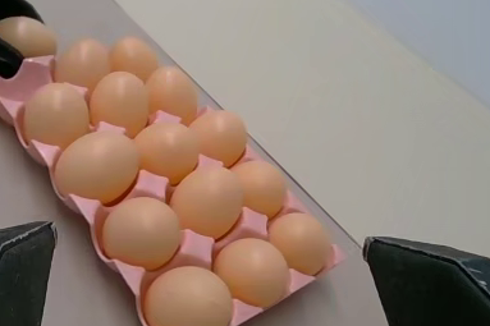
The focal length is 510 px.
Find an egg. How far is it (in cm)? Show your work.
Position in the image: (188, 303)
Endpoints: (147, 291), (231, 318)
Apparent span = √((231 − 147)² + (318 − 291)²) = 88 px
Real span ≈ 4.3 cm
Distance from the camera = focal length × real span / apparent span = 510 × 4.3 / 88 = 24.9 cm
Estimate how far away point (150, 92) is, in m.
0.348
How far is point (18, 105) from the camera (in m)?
0.327
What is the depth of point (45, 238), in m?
0.099
